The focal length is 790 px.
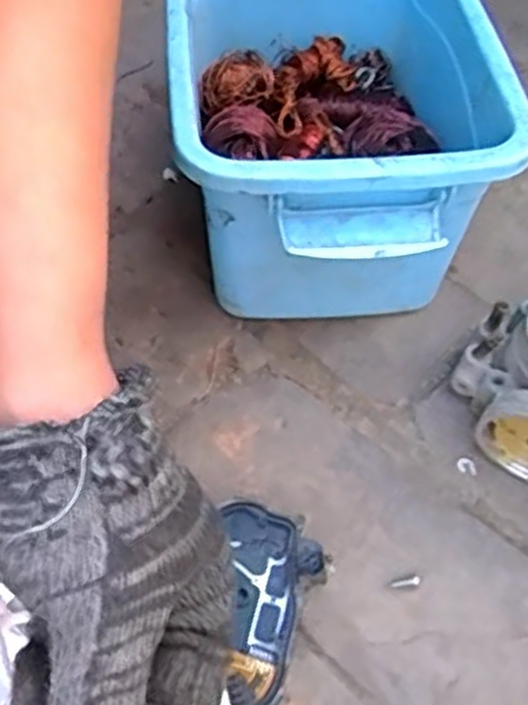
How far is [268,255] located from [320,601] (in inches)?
7.44

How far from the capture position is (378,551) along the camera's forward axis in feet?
1.519

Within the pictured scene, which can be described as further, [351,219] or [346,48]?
[346,48]

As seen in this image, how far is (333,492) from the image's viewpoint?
0.480 meters

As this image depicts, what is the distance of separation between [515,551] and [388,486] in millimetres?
73

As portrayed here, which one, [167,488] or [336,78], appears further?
[336,78]

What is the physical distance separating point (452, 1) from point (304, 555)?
1.162ft

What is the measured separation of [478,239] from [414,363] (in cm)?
12.9

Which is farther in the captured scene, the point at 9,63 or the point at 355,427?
the point at 355,427

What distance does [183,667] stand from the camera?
0.244m

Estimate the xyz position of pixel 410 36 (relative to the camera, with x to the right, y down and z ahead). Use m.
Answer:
(0.108, -0.232, 0.563)

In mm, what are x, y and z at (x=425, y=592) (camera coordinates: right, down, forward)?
(82, 123, 451)

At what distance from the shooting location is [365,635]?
1.449 feet

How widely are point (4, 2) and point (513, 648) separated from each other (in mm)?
388

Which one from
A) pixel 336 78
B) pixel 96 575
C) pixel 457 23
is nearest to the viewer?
pixel 96 575

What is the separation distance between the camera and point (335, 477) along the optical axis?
484 mm

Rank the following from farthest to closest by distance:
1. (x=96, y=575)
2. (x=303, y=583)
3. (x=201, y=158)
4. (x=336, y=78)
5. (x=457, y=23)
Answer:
(x=336, y=78)
(x=457, y=23)
(x=303, y=583)
(x=201, y=158)
(x=96, y=575)

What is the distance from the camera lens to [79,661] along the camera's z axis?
0.212 m

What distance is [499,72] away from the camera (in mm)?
443

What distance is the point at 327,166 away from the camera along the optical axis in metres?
0.395

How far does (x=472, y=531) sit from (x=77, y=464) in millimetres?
314

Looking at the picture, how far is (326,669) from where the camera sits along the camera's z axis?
437 mm

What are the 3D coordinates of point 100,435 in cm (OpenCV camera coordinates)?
(-4.3, 2.1, 20.8)
